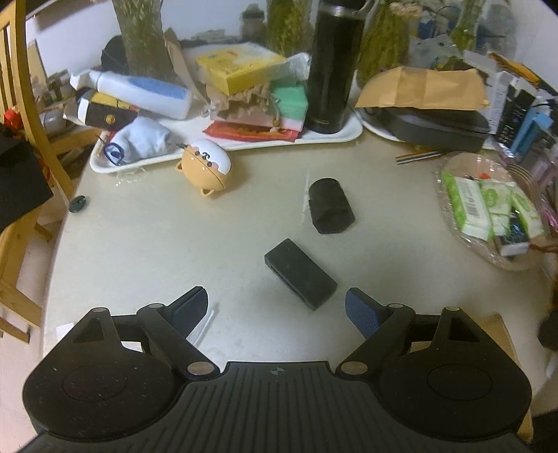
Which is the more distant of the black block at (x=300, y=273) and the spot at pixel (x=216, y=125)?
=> spot at pixel (x=216, y=125)
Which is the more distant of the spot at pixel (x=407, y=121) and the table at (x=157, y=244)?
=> spot at pixel (x=407, y=121)
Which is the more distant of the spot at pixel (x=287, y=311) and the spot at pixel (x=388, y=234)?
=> spot at pixel (x=388, y=234)
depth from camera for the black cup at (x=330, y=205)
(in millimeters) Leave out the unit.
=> 248
